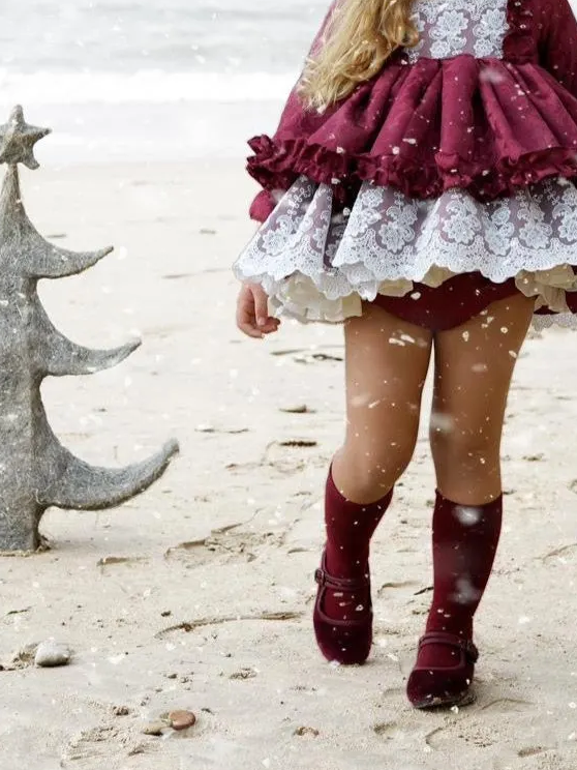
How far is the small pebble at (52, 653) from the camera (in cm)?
305.1
